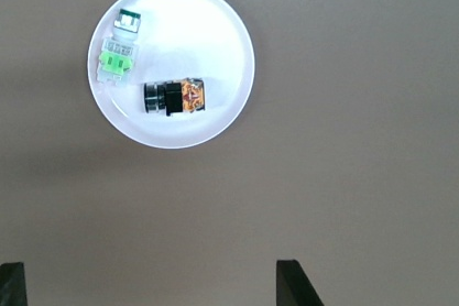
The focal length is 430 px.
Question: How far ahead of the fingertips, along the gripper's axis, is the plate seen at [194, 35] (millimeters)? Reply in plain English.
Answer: Along the gripper's pointing direction, the plate seen at [194, 35] lies ahead of the fingertips by 329 mm.

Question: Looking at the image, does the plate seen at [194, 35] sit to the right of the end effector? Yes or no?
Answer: Yes.

